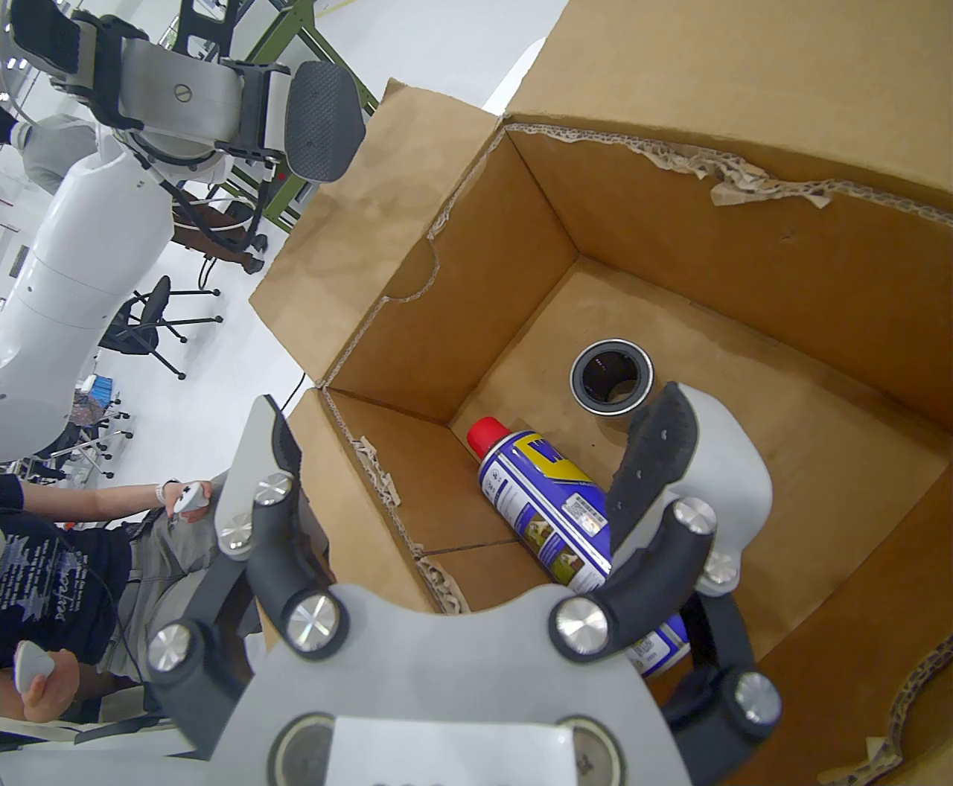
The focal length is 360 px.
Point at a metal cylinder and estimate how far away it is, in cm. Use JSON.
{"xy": [613, 377], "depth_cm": 25.7}
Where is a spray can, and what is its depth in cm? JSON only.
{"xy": [544, 498], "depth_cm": 23.1}
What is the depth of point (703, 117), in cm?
14.0
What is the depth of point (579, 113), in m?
0.183
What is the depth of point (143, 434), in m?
2.561
